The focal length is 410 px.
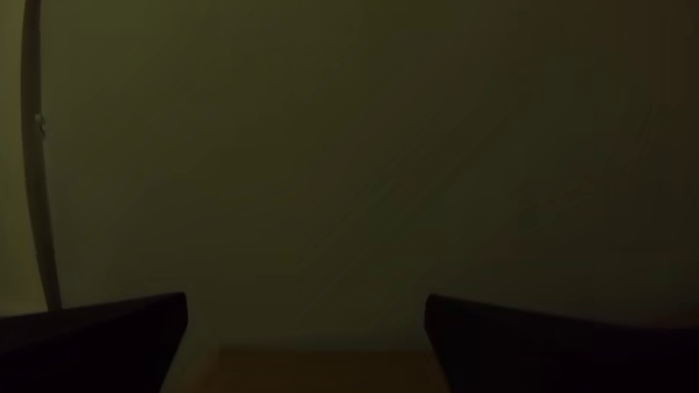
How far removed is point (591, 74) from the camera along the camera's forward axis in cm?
55.4

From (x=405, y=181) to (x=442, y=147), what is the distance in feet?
0.244

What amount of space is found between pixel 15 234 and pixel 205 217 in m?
0.464

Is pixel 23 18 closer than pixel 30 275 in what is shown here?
Yes

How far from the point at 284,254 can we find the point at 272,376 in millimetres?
186

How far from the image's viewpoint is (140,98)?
0.567m

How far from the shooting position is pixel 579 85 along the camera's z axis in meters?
0.559

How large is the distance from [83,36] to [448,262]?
2.362 ft

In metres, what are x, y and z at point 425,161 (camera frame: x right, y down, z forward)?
(0.111, -0.051, 0.583)

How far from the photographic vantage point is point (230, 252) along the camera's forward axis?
1.993 ft

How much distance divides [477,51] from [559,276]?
0.388 m

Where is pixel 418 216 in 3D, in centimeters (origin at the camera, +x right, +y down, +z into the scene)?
(10.3, 2.9, 59.7)

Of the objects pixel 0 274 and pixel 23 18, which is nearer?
pixel 23 18

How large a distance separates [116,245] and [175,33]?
0.373 meters

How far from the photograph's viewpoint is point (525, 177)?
1.918 ft

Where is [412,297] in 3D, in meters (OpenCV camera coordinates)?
(0.101, 0.159, 0.618)

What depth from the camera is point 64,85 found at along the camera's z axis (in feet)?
1.841

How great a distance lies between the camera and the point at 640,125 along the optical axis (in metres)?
0.564

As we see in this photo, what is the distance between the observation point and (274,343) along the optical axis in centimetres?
63.1

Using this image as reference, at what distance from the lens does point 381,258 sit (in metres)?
0.608
